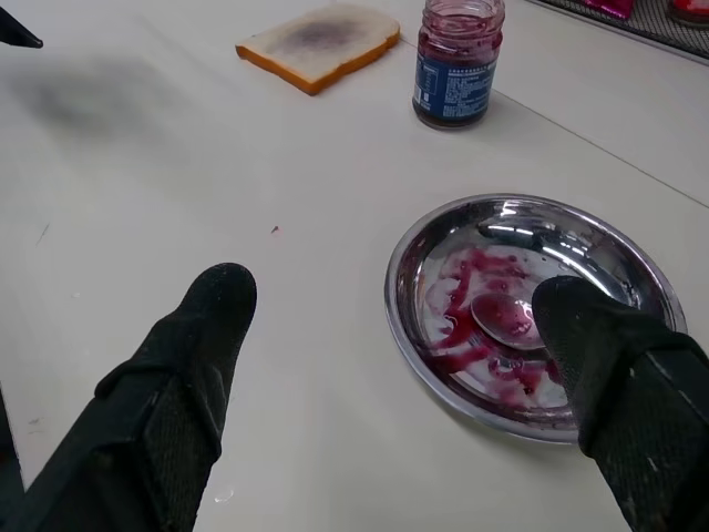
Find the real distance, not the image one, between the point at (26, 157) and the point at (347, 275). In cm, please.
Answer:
27.4 cm or so.
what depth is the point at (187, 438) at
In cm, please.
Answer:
Around 6.8 cm.
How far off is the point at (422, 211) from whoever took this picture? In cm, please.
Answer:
That's 27.9 cm.
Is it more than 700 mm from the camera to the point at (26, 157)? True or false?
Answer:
False
